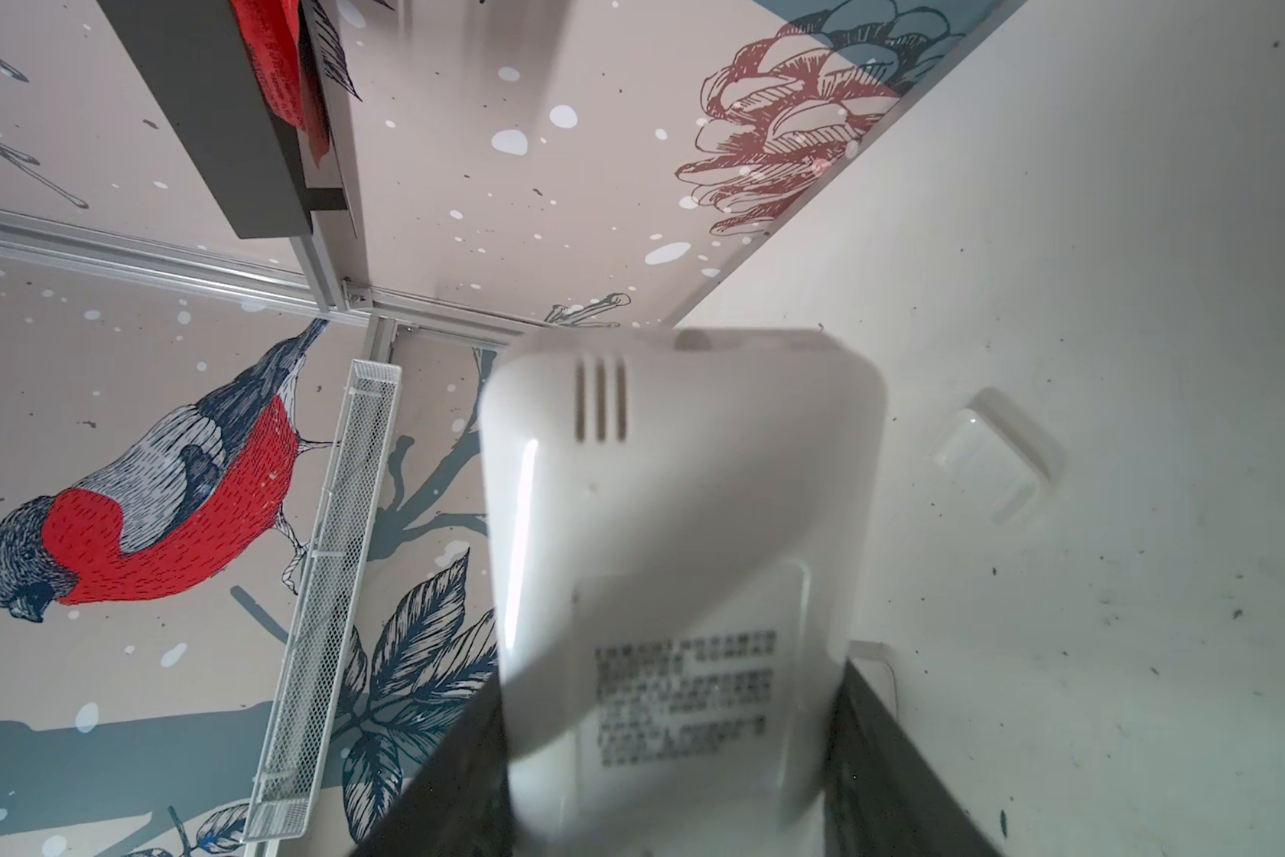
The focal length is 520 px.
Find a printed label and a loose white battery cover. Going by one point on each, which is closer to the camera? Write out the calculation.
Printed label: at (683, 679), depth ≈ 7.4 cm
Loose white battery cover: at (997, 457), depth ≈ 25.2 cm
Compare the depths: 7.4 < 25.2
Closer to the camera: printed label
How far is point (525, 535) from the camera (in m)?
0.065
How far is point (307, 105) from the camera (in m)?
0.219
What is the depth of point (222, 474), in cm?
61.4
